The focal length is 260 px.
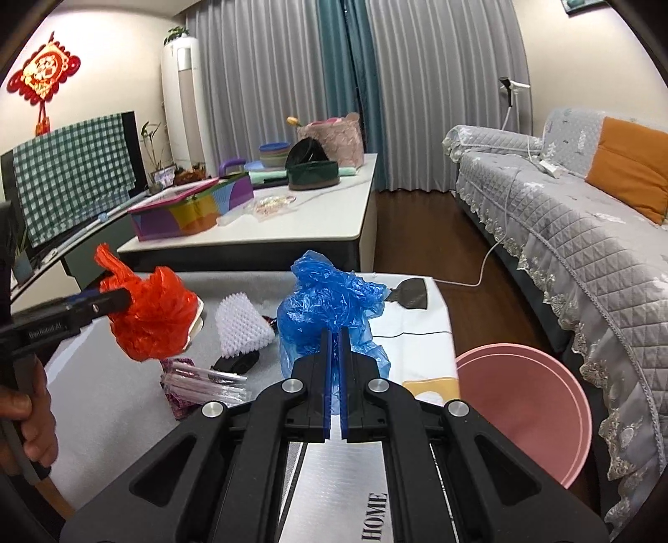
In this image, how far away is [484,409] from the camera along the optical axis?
13.96 inches

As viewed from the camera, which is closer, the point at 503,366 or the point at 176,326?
the point at 176,326

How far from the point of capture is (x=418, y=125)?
5.784 feet

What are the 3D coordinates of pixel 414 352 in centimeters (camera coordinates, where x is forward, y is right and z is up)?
(27.2, 9.2, -8.9)

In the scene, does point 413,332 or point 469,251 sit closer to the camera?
point 413,332

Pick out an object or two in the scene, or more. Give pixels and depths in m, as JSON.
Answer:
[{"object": "blue bag", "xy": [330, 301], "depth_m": 0.126}]

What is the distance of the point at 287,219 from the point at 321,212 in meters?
0.064

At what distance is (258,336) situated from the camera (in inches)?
10.77

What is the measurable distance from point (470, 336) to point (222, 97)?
2.614 metres

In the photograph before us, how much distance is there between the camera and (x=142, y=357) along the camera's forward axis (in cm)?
16.8

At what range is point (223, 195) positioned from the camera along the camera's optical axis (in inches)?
19.67

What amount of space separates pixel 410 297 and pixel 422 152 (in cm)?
197.0

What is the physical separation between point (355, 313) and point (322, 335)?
23 millimetres

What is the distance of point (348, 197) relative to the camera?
529mm

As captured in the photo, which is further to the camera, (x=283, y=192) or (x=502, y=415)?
(x=283, y=192)

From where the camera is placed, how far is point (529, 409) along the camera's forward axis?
0.942 feet

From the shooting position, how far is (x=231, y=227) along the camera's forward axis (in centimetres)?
45.1

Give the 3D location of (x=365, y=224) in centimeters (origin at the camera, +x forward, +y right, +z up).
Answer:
(44.2, 5.6, 8.7)
